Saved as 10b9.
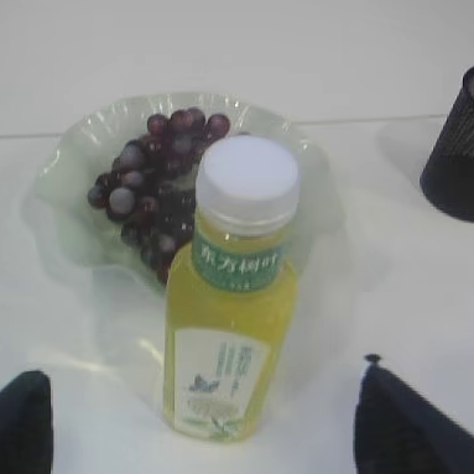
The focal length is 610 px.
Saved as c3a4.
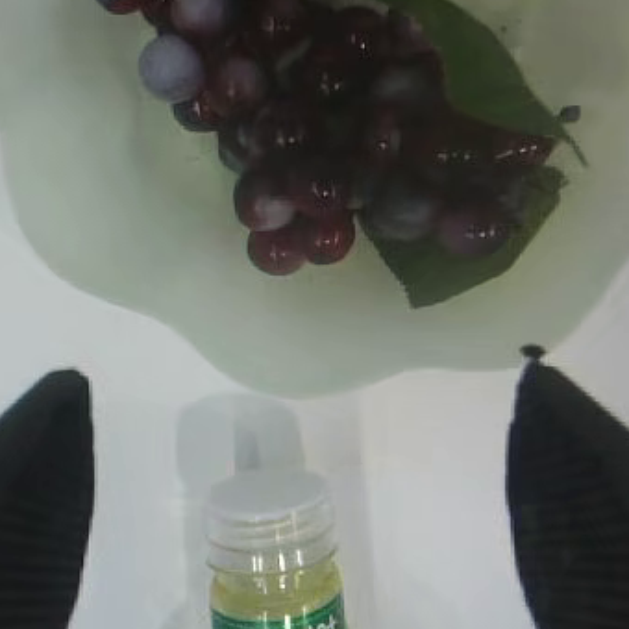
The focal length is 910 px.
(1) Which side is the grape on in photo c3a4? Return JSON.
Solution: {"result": "left"}
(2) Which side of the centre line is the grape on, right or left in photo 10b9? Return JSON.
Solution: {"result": "left"}
